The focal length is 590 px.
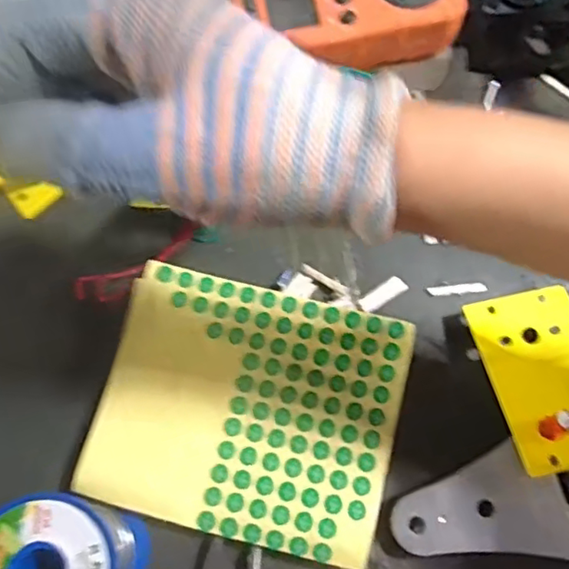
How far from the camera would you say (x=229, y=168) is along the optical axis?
0.509ft

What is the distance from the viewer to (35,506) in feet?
0.835

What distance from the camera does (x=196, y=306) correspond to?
12.86 inches

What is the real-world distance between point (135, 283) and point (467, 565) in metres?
0.236

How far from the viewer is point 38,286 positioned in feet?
1.127

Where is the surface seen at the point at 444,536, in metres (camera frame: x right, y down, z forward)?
(0.081, 0.128, 0.294)

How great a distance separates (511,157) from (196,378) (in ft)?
0.685

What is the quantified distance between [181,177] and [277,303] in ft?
0.586

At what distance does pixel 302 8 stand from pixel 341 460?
0.249 m

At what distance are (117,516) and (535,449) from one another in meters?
0.217

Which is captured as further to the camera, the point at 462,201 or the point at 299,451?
the point at 299,451

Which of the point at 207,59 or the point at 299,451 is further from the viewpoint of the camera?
the point at 299,451

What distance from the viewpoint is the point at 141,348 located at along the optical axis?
1.049 feet

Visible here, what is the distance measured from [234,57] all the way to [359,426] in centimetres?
21.1

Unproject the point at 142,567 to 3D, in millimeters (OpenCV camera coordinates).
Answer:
(-74, 147, 302)

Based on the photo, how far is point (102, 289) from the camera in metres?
0.333

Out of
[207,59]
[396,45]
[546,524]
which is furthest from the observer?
[396,45]

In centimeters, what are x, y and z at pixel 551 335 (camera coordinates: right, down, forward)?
(14.7, 2.9, 32.3)

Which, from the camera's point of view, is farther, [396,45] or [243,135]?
[396,45]

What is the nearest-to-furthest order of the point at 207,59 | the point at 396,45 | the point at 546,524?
the point at 207,59 → the point at 546,524 → the point at 396,45

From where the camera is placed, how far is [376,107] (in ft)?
0.527

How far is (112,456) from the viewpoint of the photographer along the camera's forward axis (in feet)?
0.998

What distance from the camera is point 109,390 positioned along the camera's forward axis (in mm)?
314
